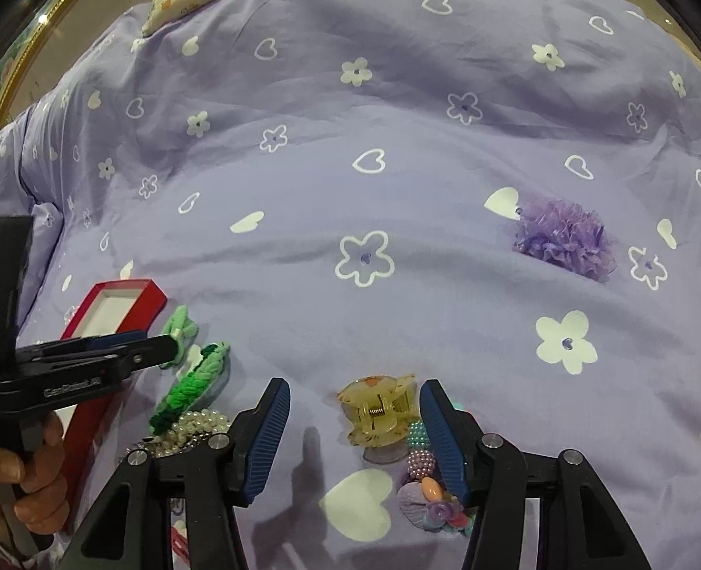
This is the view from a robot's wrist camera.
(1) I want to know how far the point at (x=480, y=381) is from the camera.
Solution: about 5.4in
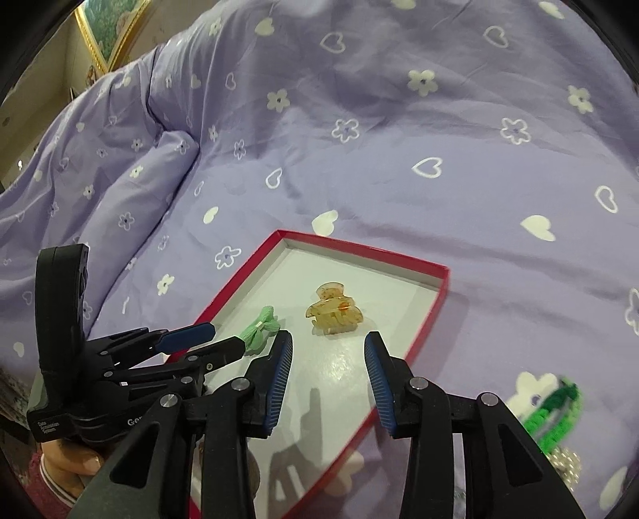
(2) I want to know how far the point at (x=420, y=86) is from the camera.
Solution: about 9.7in
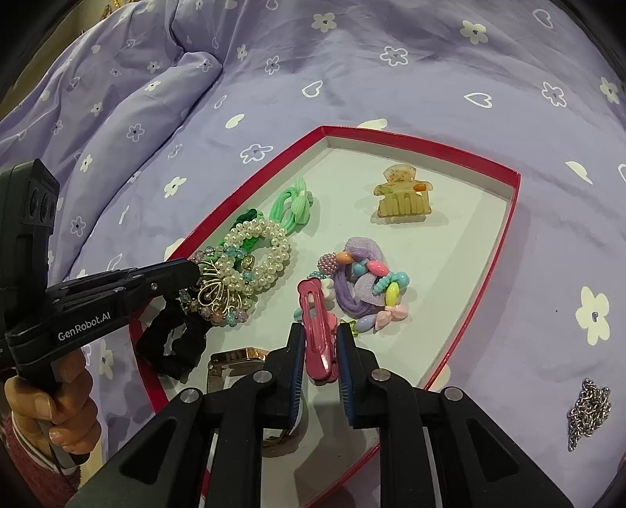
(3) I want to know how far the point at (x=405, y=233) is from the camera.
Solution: about 6.3in
